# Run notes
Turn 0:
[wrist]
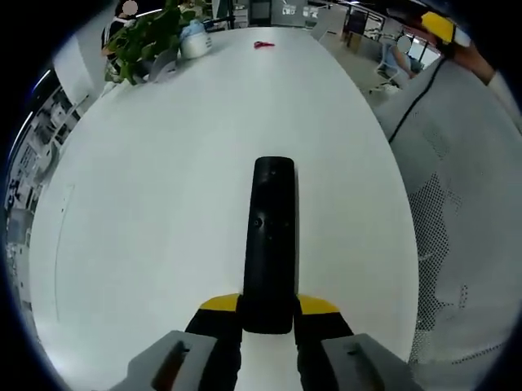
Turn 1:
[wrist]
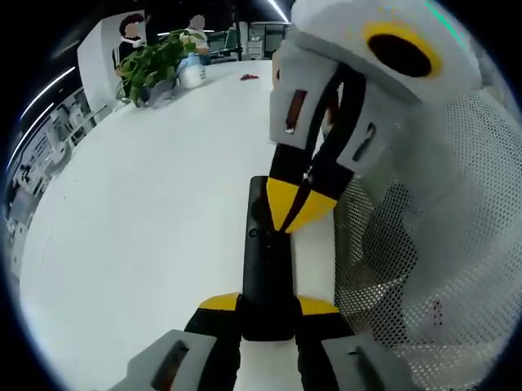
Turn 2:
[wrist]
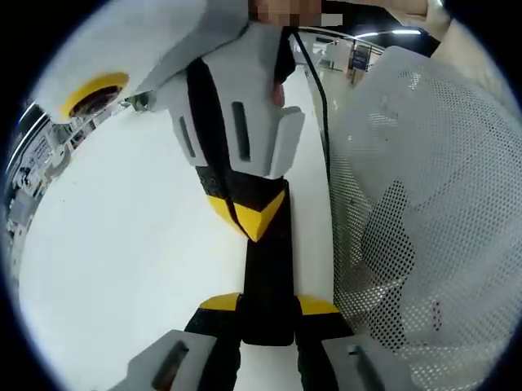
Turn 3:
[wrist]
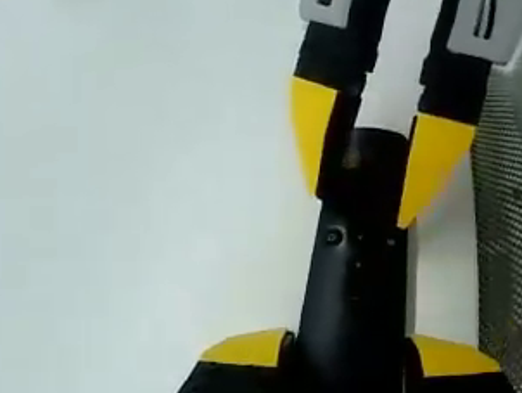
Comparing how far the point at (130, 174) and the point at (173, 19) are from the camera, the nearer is the point at (130, 174).
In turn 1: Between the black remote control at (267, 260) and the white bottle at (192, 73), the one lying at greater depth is the white bottle.
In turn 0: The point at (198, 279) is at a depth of 131 mm.
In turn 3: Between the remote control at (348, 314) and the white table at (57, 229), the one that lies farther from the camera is the white table.
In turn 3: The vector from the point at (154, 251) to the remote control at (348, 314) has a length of 94 mm.
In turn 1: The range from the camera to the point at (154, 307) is 113 mm.
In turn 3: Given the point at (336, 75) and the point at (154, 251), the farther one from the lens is the point at (154, 251).
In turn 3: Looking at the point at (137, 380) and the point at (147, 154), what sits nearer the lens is the point at (137, 380).
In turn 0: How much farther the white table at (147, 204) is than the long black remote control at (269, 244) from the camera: 34 mm.
